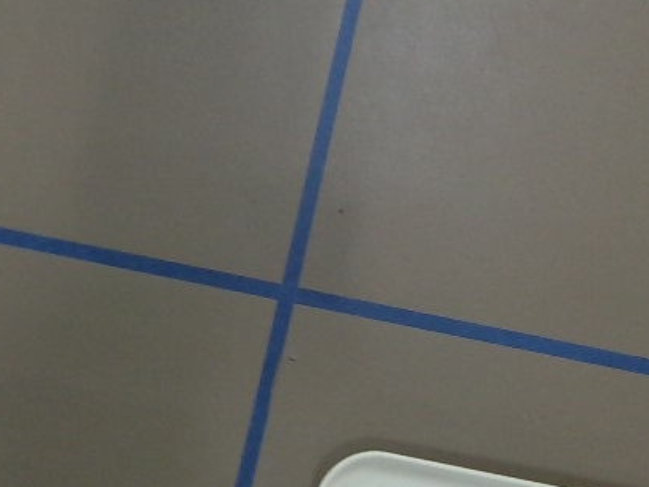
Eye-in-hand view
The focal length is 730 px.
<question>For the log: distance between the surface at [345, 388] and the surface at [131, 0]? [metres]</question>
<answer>0.279 metres</answer>
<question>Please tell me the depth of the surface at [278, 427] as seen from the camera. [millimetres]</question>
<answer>424 millimetres</answer>
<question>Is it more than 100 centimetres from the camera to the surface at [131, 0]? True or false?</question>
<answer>False</answer>
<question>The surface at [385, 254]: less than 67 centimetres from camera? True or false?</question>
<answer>True</answer>
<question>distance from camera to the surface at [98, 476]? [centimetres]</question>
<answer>40.8 centimetres</answer>
